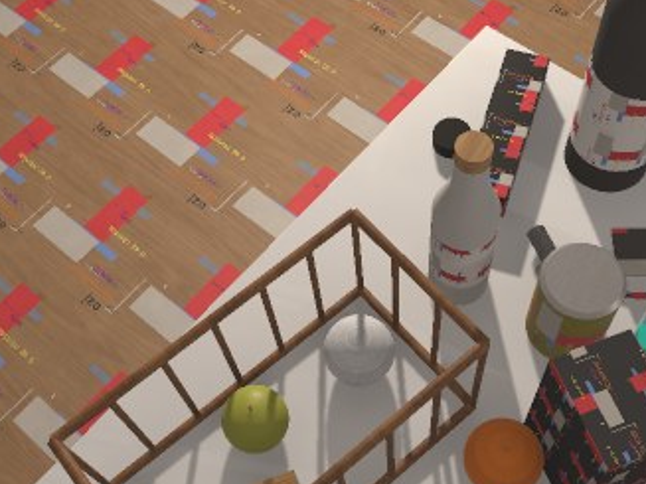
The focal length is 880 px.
The scene depth at the can at (x=573, y=299) is 29 inches.
The scene depth at the bottle at (x=641, y=60) is 29 inches.
The scene depth at the box at (x=512, y=115) is 37 inches.
The scene depth at the spot at pixel (x=615, y=411) is 25 inches.
The scene depth at the spot at pixel (x=623, y=188) is 36 inches.
The scene depth at the spot at pixel (x=579, y=16) is 86 inches.
